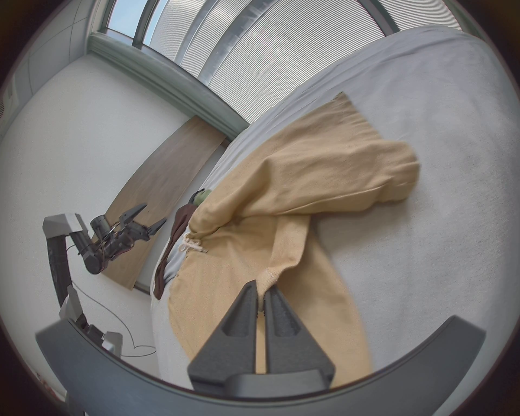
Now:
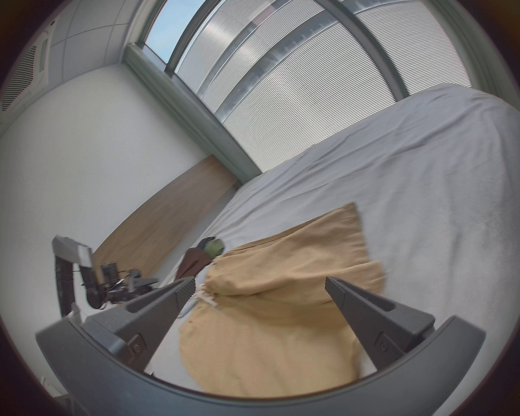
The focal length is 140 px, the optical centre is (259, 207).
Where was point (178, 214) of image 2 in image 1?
[169, 180]
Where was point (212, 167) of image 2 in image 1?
[197, 128]
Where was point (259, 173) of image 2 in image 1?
[248, 125]
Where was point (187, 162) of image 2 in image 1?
[170, 127]
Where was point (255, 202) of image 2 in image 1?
[243, 146]
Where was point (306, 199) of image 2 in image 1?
[294, 118]
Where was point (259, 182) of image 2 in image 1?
[248, 130]
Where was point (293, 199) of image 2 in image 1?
[280, 125]
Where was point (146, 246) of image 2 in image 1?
[141, 218]
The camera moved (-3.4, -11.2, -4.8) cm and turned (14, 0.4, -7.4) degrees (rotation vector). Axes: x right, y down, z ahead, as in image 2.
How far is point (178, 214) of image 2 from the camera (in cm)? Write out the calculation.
In image 1: (169, 180)
Lens distortion: too large to triangulate
Depth by eye ≈ 100.0 cm
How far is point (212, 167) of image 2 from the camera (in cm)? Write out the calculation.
In image 1: (197, 128)
Lens distortion: too large to triangulate
Depth by eye ≈ 134.4 cm
